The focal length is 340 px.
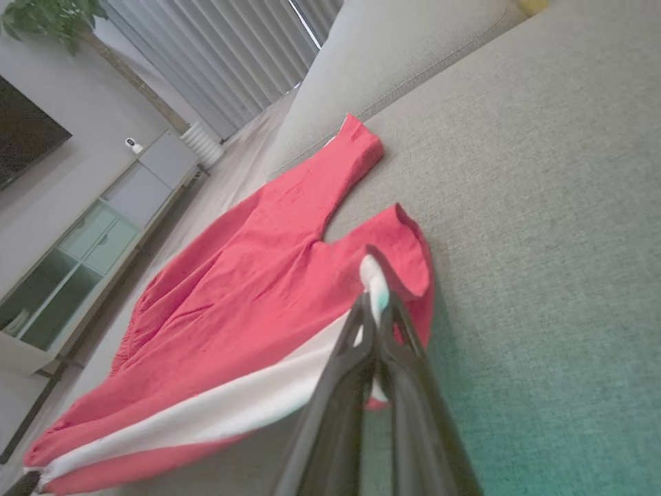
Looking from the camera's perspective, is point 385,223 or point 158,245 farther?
point 158,245

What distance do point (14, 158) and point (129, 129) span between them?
1016 mm

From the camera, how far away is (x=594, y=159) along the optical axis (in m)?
0.151

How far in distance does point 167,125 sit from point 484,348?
3.969 metres

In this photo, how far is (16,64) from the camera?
8.749ft

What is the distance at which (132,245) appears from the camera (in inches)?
95.33

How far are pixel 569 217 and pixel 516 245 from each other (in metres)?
0.025

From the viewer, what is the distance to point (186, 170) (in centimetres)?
310.0

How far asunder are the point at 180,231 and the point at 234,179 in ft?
1.730

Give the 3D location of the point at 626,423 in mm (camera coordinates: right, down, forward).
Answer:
(95, 56, 92)

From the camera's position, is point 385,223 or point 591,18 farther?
point 591,18

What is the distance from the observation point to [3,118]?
238.9 cm

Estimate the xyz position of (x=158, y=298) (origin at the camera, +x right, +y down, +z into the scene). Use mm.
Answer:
(-170, 51, 356)

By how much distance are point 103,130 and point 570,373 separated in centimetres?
359.7

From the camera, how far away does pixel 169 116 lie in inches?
138.12

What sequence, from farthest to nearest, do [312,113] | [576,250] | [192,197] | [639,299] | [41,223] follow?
[192,197], [41,223], [312,113], [576,250], [639,299]

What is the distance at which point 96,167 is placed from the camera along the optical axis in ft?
9.265

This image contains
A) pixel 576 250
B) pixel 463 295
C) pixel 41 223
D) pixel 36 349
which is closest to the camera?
pixel 576 250

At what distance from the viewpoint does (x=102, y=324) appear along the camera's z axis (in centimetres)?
220.4

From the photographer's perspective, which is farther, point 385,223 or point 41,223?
point 41,223

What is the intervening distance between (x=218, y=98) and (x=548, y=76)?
423.2cm

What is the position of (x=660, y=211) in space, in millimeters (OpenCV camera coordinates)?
(131, -16, 118)

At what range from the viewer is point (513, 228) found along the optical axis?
0.158 meters
